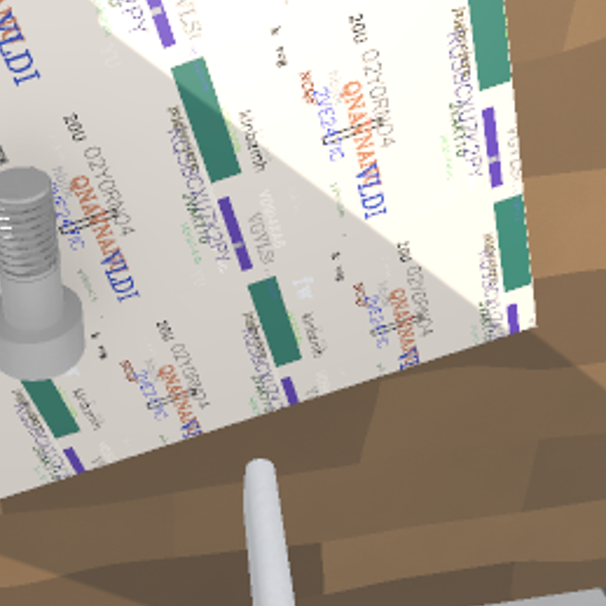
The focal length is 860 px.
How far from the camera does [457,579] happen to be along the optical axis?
0.30 m

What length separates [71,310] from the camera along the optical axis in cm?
16.6

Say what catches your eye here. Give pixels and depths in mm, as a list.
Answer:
- bolt (31, 281): 153 mm
- book (94, 36): 141 mm

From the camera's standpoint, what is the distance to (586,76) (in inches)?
7.42

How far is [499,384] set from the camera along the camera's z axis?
0.810ft

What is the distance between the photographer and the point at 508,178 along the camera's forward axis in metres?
0.18

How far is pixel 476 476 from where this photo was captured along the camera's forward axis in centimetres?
27.1
